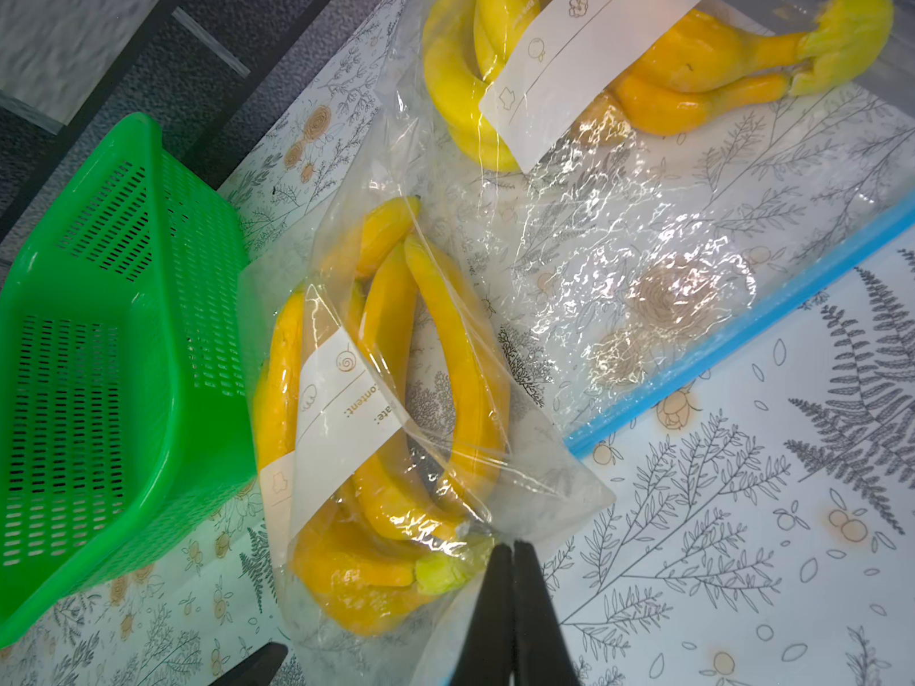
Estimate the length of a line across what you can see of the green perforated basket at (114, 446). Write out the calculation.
True size ≈ 36.5 cm
Opposite edges: (104, 580), (141, 115)
Size in the image = √((141 − 104)² + (580 − 115)²) = 466 px
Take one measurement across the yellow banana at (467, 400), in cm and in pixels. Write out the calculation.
True size ≈ 14.4 cm
Opposite edges: (449, 257), (481, 499)
Size in the image = √((481 − 449)² + (499 − 257)²) = 244 px
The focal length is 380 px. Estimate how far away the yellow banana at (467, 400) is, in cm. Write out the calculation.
Depth = focal length × true size / size in the image = 380 × 14.4 / 244 = 22.4 cm
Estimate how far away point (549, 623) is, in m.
0.069
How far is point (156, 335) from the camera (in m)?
0.437
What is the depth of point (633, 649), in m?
0.187
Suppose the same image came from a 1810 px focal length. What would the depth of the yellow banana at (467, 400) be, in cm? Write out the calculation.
Depth = focal length × true size / size in the image = 1810 × 14.4 / 244 = 106.8 cm
